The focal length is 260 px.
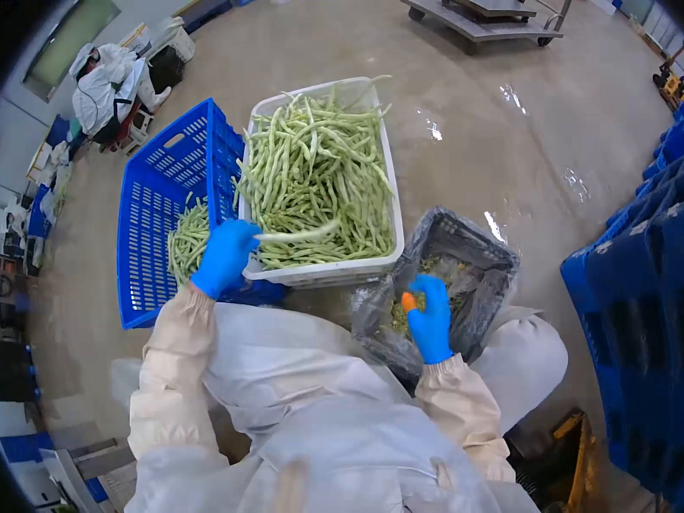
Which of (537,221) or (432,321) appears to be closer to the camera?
(432,321)

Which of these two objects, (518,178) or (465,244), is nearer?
(465,244)

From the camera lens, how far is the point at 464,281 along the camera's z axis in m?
0.731

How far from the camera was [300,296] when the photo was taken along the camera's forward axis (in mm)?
820

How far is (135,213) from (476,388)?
108.0 centimetres

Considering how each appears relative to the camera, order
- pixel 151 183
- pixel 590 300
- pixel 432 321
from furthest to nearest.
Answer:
pixel 151 183 → pixel 590 300 → pixel 432 321

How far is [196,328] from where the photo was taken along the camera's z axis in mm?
299

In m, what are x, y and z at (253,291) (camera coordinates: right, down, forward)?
(-0.240, 0.092, 0.680)

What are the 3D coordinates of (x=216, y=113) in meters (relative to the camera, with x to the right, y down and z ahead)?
(-0.394, -0.448, 0.664)

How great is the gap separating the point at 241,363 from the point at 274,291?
0.340 meters

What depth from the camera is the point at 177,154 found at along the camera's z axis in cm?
78.7

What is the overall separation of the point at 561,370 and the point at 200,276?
22.62 inches

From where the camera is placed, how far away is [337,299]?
80.9 cm

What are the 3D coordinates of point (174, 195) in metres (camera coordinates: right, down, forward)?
(-0.719, -0.269, 0.940)

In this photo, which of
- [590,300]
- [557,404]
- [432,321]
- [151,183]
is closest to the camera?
[432,321]

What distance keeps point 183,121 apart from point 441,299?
0.904m

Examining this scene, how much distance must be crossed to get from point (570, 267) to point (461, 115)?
2.249 ft

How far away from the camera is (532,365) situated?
0.301m

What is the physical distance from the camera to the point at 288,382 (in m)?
0.435

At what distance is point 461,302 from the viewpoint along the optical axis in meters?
0.723

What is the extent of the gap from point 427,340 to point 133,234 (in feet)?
3.060

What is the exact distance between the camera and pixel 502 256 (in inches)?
22.02

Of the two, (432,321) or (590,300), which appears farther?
(590,300)
